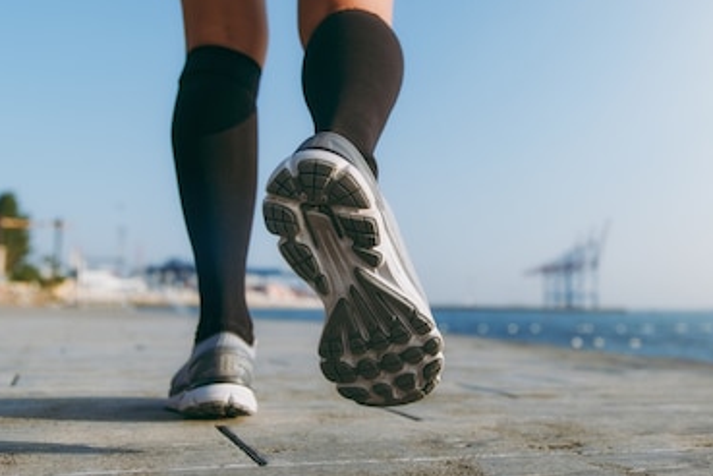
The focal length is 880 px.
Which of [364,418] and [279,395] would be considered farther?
[279,395]

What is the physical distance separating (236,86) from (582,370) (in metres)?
1.80

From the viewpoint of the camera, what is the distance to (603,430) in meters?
1.36

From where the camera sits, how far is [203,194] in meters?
1.38

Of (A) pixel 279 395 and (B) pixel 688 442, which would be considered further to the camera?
(A) pixel 279 395

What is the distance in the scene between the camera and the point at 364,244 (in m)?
0.99

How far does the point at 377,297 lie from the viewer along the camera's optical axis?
3.29 feet

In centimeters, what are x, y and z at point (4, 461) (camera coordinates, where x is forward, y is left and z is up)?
(103, 40, -25)

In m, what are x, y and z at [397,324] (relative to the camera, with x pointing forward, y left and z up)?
(1.01, -0.05, -0.10)

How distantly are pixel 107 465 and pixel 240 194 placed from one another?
0.53 metres

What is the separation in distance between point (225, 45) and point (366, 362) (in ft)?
2.09

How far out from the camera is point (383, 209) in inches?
40.4

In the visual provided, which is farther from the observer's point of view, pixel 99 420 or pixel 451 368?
pixel 451 368

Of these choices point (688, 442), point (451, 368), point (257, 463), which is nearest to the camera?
point (257, 463)

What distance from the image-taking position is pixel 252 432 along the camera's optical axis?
4.14 ft

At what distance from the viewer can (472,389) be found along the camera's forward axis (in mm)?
2036

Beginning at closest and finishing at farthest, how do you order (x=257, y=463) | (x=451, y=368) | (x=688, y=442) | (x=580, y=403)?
1. (x=257, y=463)
2. (x=688, y=442)
3. (x=580, y=403)
4. (x=451, y=368)

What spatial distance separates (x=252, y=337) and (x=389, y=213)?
51 centimetres

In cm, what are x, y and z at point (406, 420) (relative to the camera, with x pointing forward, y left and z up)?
(144, -8, -30)

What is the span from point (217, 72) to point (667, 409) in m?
1.04

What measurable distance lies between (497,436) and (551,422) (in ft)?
0.65

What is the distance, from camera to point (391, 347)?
1022mm

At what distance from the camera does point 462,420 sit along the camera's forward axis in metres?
1.45
